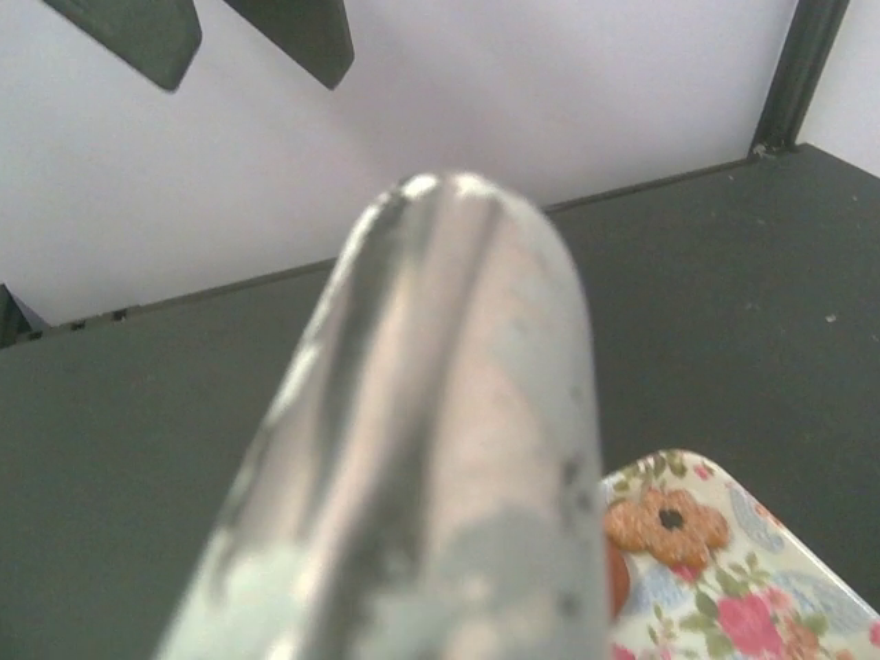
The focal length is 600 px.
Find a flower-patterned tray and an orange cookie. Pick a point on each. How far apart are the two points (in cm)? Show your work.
Flower-patterned tray: pixel (766, 605), depth: about 24.4 cm
Orange cookie: pixel (666, 525), depth: about 26.4 cm
Gap across the image: about 4.3 cm
Depth gap = 26.4 - 24.4 = 2.0 cm
Total distance = sqrt(gap across the image^2 + depth gap^2) = sqrt(4.3^2 + 2.0^2) = 4.7 cm
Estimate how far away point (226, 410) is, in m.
0.343
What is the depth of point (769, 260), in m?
0.426
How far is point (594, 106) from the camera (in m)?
0.528
